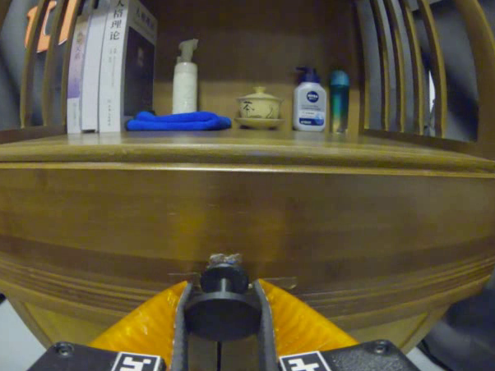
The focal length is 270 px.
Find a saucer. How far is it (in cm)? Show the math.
Pixel: (258, 124)
Edges: (237, 123), (279, 124)
Size in pixels = √((279 - 237)² + (124 - 123)²) = 42 px
True size ≈ 7.1 cm
Depth = focal length · true size / size in pixels = 270 · 7.1 / 42 = 45.6 cm
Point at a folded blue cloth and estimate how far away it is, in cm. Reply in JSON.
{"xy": [178, 121], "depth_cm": 36.0}
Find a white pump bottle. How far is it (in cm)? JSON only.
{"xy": [184, 79], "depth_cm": 42.8}
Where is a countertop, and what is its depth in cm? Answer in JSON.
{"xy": [228, 148], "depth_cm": 14.7}
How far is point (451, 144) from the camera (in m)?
0.231
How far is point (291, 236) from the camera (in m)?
0.146
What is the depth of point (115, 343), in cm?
7.5
